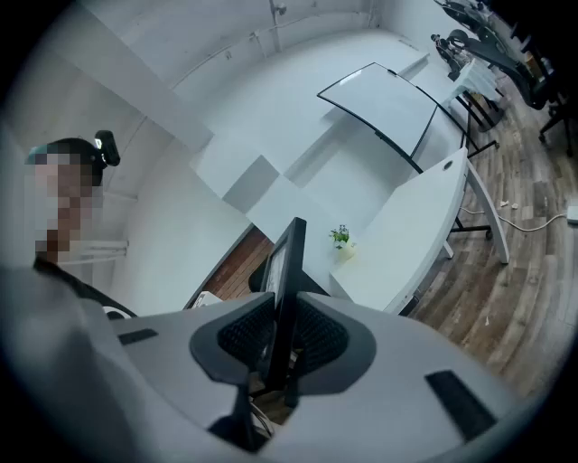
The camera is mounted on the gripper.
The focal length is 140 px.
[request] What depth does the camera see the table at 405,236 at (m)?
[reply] 0.410 meters
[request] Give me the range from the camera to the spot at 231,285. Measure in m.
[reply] 1.209 meters
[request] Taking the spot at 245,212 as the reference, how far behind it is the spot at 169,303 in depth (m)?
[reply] 0.159 meters
